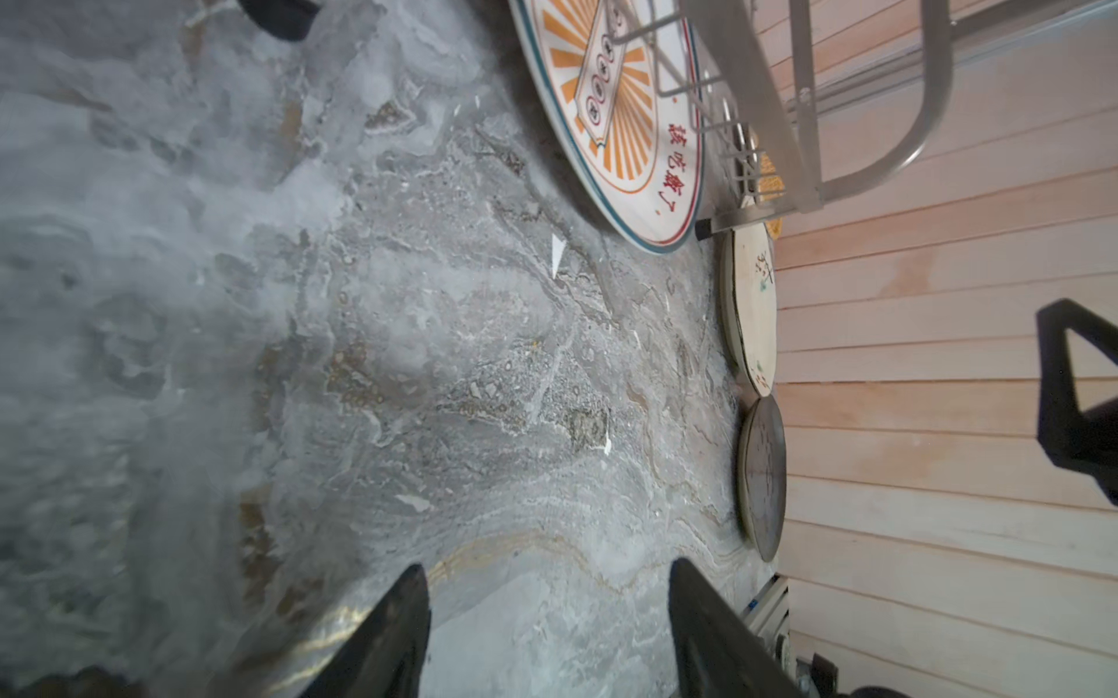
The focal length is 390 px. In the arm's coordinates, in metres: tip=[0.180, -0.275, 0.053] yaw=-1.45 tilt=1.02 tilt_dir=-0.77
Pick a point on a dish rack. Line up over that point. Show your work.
Dish rack: at (770, 132)
Going straight down, the gripper lands at: (434, 547)
Gap right in the image ≈ 0.095 m
Gap up in the image ≈ 0.142 m
Image right, in the arm's axes = (cos(yaw), sin(yaw)) = (cos(-1.45), sin(-1.45)) = (0.121, -0.993)
Image up, in the arm's axes = (-sin(yaw), cos(yaw)) = (0.993, 0.121)
Move = gap right · image right + gap up · image up = 0.095 · (0.121, -0.993) + 0.142 · (0.993, 0.121) = (0.153, -0.077) m
Target = tip + move = (0.180, -0.275) + (0.153, -0.077) = (0.333, -0.352) m
Length of the move = √(0.153² + (-0.077)²) = 0.171 m
Lined up before moving (within 0.02 m)? 0.171 ≥ 0.02, so no
